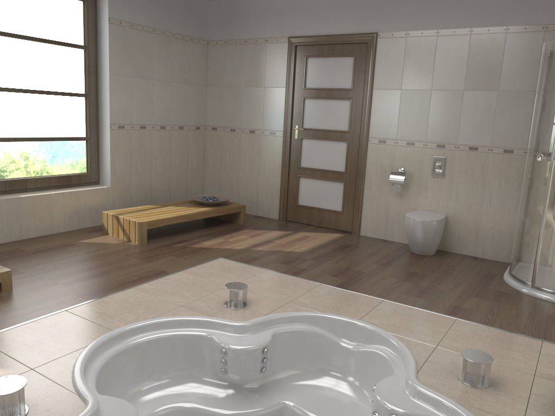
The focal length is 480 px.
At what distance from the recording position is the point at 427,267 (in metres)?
4.25

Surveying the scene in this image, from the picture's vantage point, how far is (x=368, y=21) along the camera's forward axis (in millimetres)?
4946

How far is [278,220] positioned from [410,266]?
78.3 inches

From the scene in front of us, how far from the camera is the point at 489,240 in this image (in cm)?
459

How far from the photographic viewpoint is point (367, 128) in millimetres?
5081

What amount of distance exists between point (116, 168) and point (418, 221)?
319 centimetres

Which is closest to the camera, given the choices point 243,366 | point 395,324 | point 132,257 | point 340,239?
point 243,366

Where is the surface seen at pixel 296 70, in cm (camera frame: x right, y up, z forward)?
(22, 157, 549)

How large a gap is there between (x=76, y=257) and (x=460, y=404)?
3.13 metres

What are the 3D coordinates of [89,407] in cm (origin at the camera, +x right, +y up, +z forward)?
(-78, -82, 199)

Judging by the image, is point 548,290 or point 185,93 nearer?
point 548,290

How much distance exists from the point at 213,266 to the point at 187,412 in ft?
4.58

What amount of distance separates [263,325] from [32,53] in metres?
3.42

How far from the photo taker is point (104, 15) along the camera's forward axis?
16.0 feet

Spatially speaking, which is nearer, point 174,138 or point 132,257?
point 132,257

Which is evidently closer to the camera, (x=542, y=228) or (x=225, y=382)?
(x=225, y=382)

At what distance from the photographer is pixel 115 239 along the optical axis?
4.60 m

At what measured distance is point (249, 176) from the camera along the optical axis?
6.03 meters

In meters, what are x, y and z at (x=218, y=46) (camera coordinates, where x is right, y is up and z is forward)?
(-0.74, 2.02, 6.03)

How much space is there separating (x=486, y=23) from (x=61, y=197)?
14.2ft

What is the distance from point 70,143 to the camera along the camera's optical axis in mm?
4913

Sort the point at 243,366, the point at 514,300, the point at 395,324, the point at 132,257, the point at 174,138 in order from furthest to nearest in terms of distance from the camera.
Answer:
the point at 174,138 > the point at 132,257 > the point at 514,300 > the point at 395,324 > the point at 243,366

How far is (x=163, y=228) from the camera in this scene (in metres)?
5.14
